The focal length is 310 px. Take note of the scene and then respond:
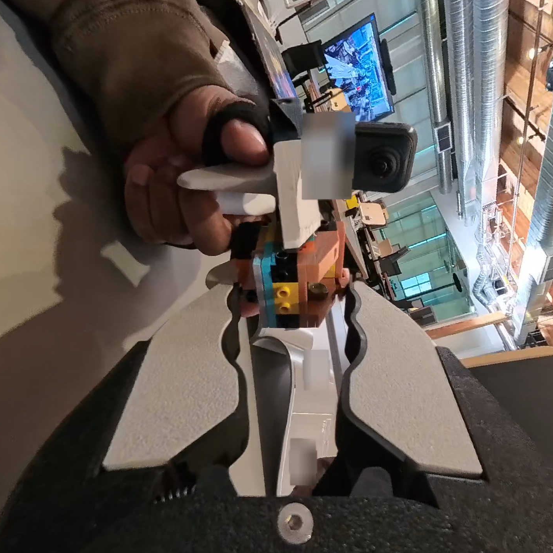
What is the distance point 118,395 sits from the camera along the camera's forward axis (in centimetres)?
7.5

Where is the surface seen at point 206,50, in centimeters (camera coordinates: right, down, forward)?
(-4.5, -14.7, 22.7)

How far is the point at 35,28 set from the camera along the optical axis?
0.720ft

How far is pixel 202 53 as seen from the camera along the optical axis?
0.221 m

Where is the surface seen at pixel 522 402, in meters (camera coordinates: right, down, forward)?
(0.393, 0.203, 0.458)

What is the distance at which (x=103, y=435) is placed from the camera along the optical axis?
0.216 feet

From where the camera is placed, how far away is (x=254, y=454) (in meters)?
0.246

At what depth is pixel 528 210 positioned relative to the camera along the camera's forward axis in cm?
450.6

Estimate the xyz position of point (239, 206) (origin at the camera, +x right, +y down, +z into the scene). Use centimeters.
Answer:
(-2.1, -4.0, 19.3)

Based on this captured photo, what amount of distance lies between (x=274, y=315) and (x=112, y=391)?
67 mm

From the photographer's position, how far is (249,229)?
13.6 cm

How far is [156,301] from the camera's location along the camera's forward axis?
21.8cm

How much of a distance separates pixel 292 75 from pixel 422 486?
4.735 m

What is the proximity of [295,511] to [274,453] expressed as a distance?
0.254 metres

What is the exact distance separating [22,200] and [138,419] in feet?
0.495

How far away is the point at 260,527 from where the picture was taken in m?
0.046
